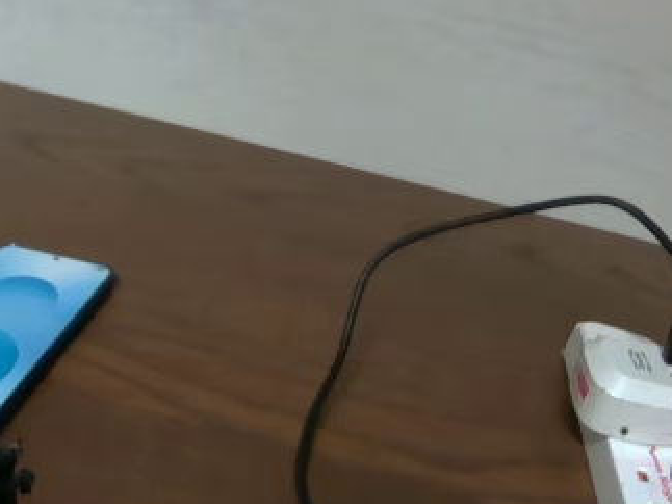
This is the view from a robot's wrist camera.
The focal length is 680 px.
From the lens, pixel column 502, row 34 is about 55.8 cm away.
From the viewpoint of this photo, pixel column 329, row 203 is 56.5 cm away.
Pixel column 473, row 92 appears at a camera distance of 58.4 cm.
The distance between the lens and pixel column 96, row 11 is 60.2 cm.
